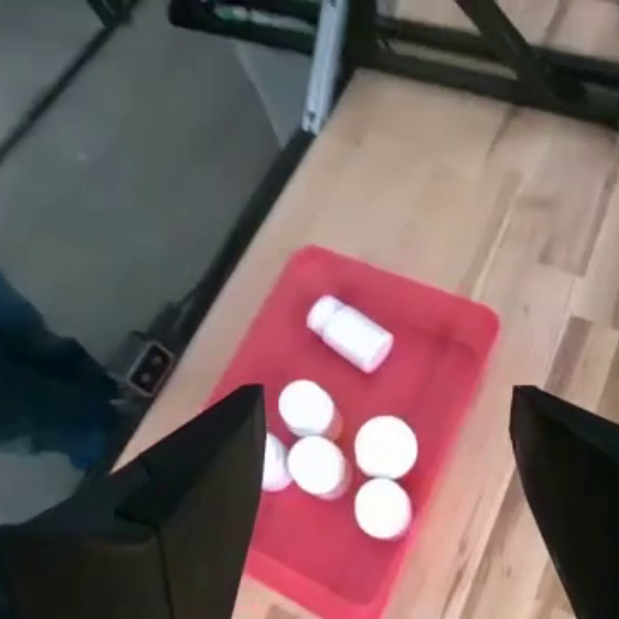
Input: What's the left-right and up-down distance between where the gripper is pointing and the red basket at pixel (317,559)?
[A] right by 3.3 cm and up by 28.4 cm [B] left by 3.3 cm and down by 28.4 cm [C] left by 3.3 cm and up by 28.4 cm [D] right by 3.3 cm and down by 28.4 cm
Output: [B]
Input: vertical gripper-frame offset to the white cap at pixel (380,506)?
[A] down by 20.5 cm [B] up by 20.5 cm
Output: [A]
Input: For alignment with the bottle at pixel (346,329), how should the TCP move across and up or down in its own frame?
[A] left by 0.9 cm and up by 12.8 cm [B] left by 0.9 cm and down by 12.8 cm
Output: [B]
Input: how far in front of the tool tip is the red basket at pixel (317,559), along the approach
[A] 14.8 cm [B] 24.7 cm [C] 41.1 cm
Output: [B]
